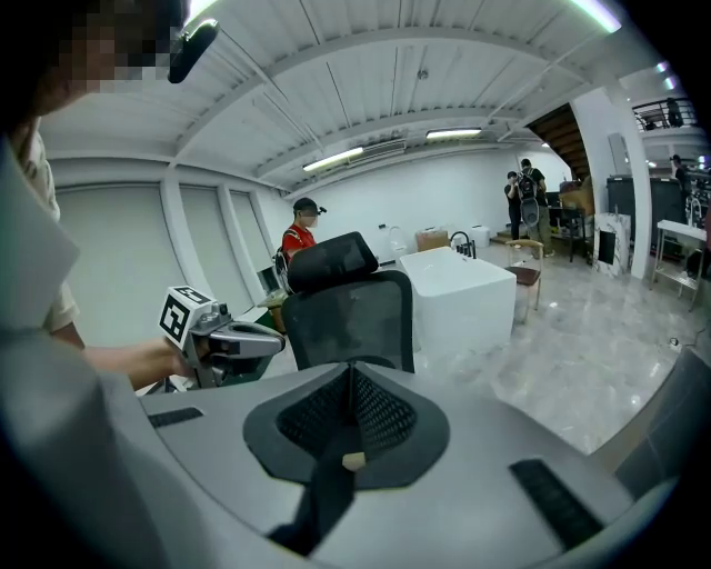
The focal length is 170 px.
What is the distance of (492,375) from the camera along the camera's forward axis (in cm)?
91.8

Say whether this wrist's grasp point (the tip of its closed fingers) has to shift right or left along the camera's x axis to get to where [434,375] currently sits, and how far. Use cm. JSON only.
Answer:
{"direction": "right", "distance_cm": 60.1}

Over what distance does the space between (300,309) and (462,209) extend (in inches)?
190.11

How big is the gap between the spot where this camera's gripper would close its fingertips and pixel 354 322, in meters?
0.511

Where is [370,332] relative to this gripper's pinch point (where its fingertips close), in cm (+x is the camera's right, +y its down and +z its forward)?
(5.3, 13.3, 48.5)

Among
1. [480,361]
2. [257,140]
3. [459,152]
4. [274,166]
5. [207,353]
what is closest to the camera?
[207,353]

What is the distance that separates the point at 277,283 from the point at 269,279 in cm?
20.9

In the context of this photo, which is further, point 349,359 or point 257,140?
point 257,140

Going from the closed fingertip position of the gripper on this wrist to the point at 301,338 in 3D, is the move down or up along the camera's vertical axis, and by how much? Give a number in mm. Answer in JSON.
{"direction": "down", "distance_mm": 178}

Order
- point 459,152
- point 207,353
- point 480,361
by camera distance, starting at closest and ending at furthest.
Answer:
point 207,353 < point 480,361 < point 459,152

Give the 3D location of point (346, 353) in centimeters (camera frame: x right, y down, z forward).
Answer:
(-4.3, 27.2, 59.9)

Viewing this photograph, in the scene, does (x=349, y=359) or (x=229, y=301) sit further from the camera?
(x=229, y=301)

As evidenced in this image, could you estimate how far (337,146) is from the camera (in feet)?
9.178

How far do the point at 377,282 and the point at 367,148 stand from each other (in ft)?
11.130

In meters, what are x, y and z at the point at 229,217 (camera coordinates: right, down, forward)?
(-2.123, -1.061, 2.295)

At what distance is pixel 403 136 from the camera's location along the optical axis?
114.22 inches

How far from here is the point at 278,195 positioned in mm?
3773

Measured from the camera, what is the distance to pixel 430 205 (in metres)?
3.932

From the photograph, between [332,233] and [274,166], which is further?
[332,233]

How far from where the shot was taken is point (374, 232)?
4.331 m

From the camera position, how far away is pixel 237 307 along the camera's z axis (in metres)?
2.293

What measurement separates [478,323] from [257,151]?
380.1cm

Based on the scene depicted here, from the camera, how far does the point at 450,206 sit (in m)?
3.866

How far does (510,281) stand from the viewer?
98.6 centimetres

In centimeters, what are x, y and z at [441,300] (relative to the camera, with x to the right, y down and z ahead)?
(58.8, 13.5, 110.5)

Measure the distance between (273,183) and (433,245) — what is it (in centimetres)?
394.2

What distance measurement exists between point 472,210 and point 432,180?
4.457ft
